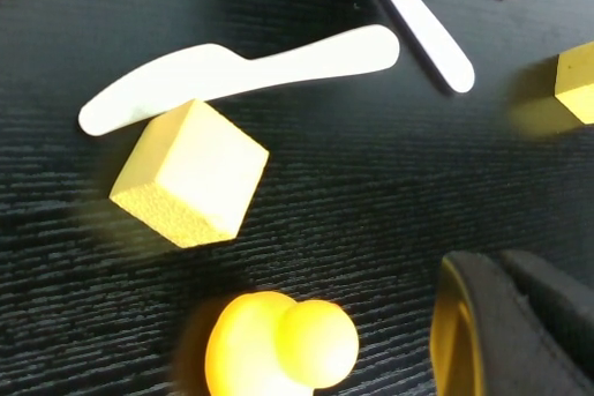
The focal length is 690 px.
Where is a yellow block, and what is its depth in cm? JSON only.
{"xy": [190, 176], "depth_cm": 22.4}
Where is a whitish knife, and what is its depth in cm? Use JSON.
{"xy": [208, 72], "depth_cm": 28.1}
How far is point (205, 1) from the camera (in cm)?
30.2
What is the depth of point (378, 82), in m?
0.348
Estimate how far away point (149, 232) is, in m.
0.253
